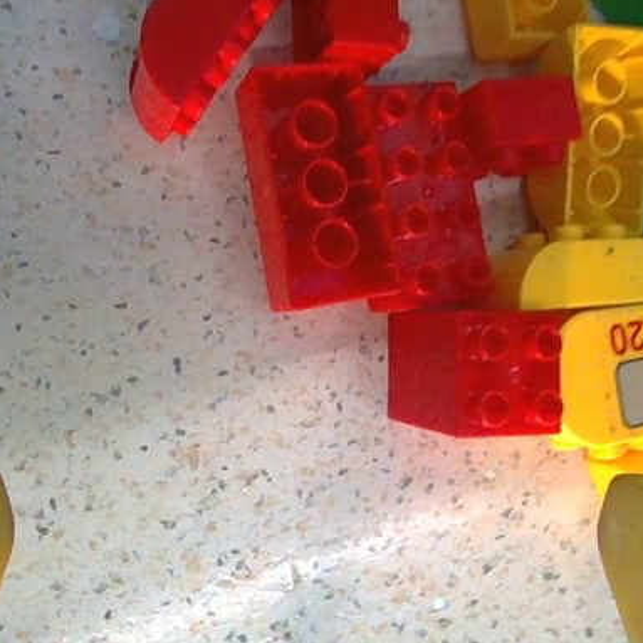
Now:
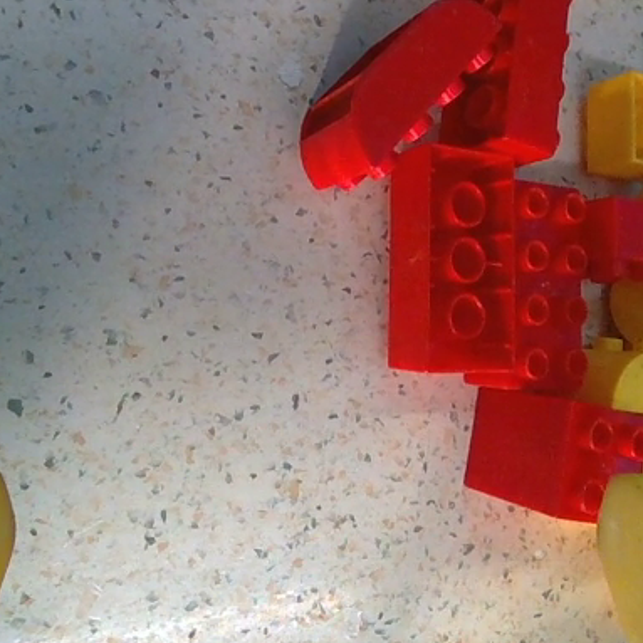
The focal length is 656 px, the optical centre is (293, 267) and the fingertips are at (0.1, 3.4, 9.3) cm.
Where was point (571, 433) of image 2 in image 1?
[462, 346]
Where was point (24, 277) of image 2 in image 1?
out of view
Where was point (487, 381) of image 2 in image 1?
[385, 306]
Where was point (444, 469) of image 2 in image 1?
[362, 405]
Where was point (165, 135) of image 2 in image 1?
out of view
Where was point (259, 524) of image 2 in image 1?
[160, 496]
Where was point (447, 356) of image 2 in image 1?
[319, 289]
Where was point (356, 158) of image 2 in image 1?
[162, 101]
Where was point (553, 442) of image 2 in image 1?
[452, 358]
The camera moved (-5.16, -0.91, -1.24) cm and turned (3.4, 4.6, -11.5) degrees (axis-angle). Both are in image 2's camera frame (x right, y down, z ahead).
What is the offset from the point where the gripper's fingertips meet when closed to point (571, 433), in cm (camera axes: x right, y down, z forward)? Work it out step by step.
Same point in image 1: (462, 346)
Lens distortion: small
Without the rotation = (462, 346) rotated by (-3.4, -4.6, 11.5) degrees = (386, 411)
Shift in x = 386 - 571 = -185 px
Pixels from centre = 386 - 293 = 93 px
Depth = (focal length · move right - pixels from centre · move ahead) / shift = (656 · (-5.16) - 93 · (-1.24)) / (-185) = (-3384.96 - (-115.32)) / (-185) = -3269.64 / (-185) = 17.7 cm
Right of the camera = (x - centre x) · depth / focal length = (571 - 293) · 17.7 / 656 = 7.5 cm
Down from the camera = (y - centre y) · depth / focal length = (433 - 267) · 17.7 / 656 = 4.5 cm
From the fingertips = (right, down, depth) - fingertips = (7.5, 4.5, 17.7) - (0.1, 3.4, 9.3) = (7.4, 1.1, 8.4) cm
Would the fingertips close on that exact spot? no
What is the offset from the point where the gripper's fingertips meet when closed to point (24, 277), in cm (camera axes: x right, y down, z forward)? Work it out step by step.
Same point in image 1: out of view, so can't triangulate
Estimated depth ≈ 15.8 cm
Right of the camera = (x - centre x) · depth / focal length = (24 - 293) · 15.8 / 656 = -6.5 cm
Down from the camera = (y - centre y) · depth / focal length = (277 - 267) · 15.8 / 656 = 0.2 cm
From the fingertips = (right, down, depth) - fingertips = (-6.5, 0.2, 15.8) - (0.1, 3.4, 9.3) = (-6.6, -3.2, 6.5) cm
Would the fingertips close on that exact spot? no
